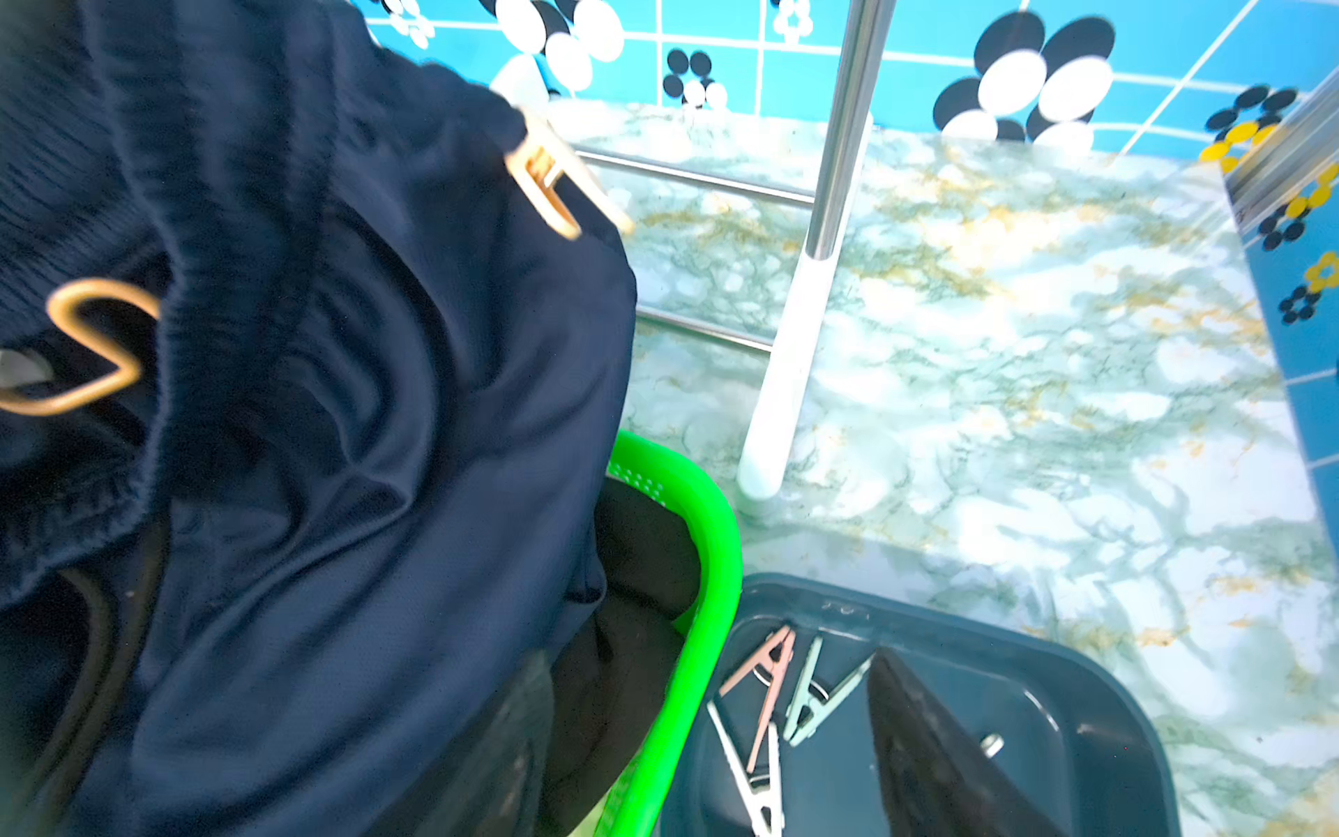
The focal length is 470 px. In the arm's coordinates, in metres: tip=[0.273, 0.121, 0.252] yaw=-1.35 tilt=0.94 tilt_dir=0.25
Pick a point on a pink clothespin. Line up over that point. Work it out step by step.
Pink clothespin: at (775, 692)
Where the gripper would land: (710, 670)
Error right in the picture ≈ 0.039 m
Error up in the picture ≈ -0.012 m
Picture right, in the arm's axes = (cos(yaw), sin(yaw)) = (cos(-1.35), sin(-1.35)) = (0.219, -0.976)
Picture up, in the arm's axes = (-sin(yaw), cos(yaw)) = (0.976, 0.219)
Move = error right × picture right + error up × picture up = 0.039 × (0.219, -0.976) + (-0.012) × (0.976, 0.219) = (-0.003, -0.041) m
Goal = tip + move = (0.273, 0.121) + (-0.003, -0.041) = (0.270, 0.080) m
Length of the move = √((-0.003)² + (-0.041)²) = 0.041 m
Lined up before the move (within 0.02 m)? 0.041 ≥ 0.02, so no
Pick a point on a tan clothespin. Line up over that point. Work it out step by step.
Tan clothespin: at (536, 165)
Where the gripper would land: (710, 670)
Error right in the picture ≈ -0.059 m
Error up in the picture ≈ 0.152 m
Picture right, in the arm's axes = (cos(yaw), sin(yaw)) = (cos(-1.35), sin(-1.35)) = (0.219, -0.976)
Picture up, in the arm's axes = (-sin(yaw), cos(yaw)) = (0.976, 0.219)
Move = error right × picture right + error up × picture up = -0.059 × (0.219, -0.976) + 0.152 × (0.976, 0.219) = (0.135, 0.091) m
Goal = tip + move = (0.273, 0.121) + (0.135, 0.091) = (0.408, 0.212) m
Length of the move = √(0.135² + 0.091²) = 0.163 m
Lined up before the move (within 0.02 m)? 0.163 ≥ 0.02, so no
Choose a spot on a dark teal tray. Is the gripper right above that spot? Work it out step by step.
Dark teal tray: at (1087, 690)
Where the gripper would land: (710, 670)
Error right in the picture ≈ 0.215 m
Error up in the picture ≈ -0.009 m
Picture right, in the arm's axes = (cos(yaw), sin(yaw)) = (cos(-1.35), sin(-1.35)) = (0.219, -0.976)
Picture up, in the arm's axes = (-sin(yaw), cos(yaw)) = (0.976, 0.219)
Move = error right × picture right + error up × picture up = 0.215 × (0.219, -0.976) + (-0.009) × (0.976, 0.219) = (0.038, -0.212) m
Goal = tip + move = (0.273, 0.121) + (0.038, -0.212) = (0.311, -0.091) m
Length of the move = √(0.038² + (-0.212)²) = 0.215 m
Lined up (within 0.02 m)? 0.215 ≥ 0.02, so no
